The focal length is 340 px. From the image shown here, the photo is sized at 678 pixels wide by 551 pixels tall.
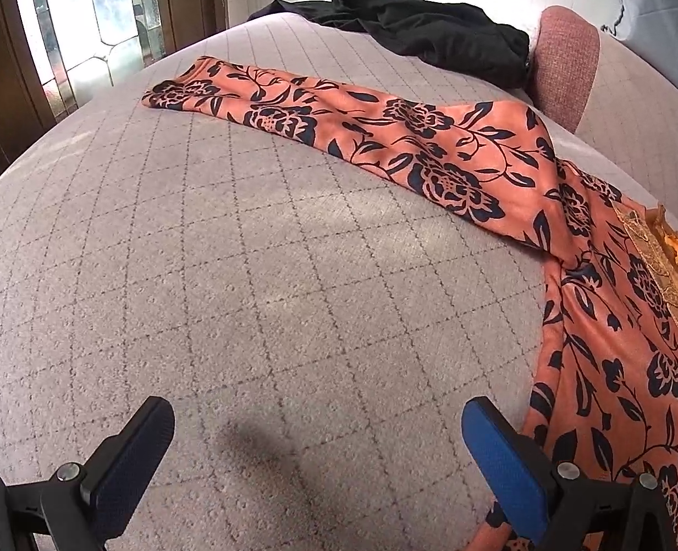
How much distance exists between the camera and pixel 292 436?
0.417 ft

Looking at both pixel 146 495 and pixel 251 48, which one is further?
pixel 251 48

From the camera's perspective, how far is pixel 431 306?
173 millimetres

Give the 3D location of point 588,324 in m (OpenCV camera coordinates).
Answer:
(0.161, 0.027, 0.172)

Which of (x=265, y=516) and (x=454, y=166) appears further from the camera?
(x=454, y=166)

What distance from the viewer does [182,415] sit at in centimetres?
12.4

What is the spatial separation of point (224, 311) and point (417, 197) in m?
0.15

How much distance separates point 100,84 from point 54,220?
2.263 ft

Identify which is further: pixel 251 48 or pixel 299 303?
pixel 251 48

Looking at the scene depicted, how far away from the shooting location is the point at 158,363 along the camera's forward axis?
13.6 centimetres

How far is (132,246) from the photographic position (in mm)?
173

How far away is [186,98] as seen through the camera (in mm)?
274

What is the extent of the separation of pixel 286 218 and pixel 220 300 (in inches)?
2.58

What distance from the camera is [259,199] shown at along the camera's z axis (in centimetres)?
20.5

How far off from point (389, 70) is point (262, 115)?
8.66 inches

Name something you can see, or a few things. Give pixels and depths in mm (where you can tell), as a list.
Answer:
- leaded glass window (92, 12)
- black garment (428, 31): 389 mm
- quilted bedcover (219, 276): 168 mm

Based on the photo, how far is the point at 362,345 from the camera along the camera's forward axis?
15.6 cm

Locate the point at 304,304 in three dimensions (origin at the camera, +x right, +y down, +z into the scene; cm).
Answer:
(-1.7, 1.4, 16.5)
